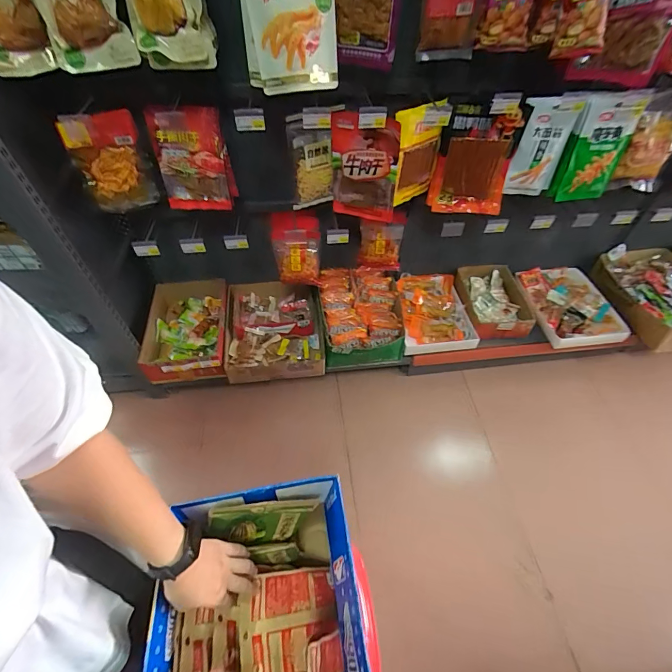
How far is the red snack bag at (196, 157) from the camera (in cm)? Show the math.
Opposite edges: (180, 106), (205, 210)
True size ~ 26.1 cm
Size in the image = sqrt((205 - 180)**2 + (210 - 106)**2) = 107 px
Focal length ~ 380 px
Depth = focal length * true size / size in the image = 380 * 26.1 / 107 = 92.7 cm
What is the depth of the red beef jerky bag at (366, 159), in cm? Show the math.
Opposite edges: (357, 111), (350, 215)
True size ~ 26.4 cm
Size in the image = sqrt((357 - 350)**2 + (215 - 111)**2) = 104 px
Depth = focal length * true size / size in the image = 380 * 26.4 / 104 = 96.5 cm
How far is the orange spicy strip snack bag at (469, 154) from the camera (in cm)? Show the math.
Opposite edges: (496, 94), (464, 213)
True size ~ 32.1 cm
Size in the image = sqrt((496 - 464)**2 + (213 - 94)**2) = 123 px
Depth = focal length * true size / size in the image = 380 * 32.1 / 123 = 99.2 cm
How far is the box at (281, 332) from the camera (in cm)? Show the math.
Opposite edges: (276, 281), (276, 380)
True size ~ 34.8 cm
Size in the image = 380 - 281 = 99 px
Depth = focal length * true size / size in the image = 380 * 34.8 / 99 = 133.6 cm
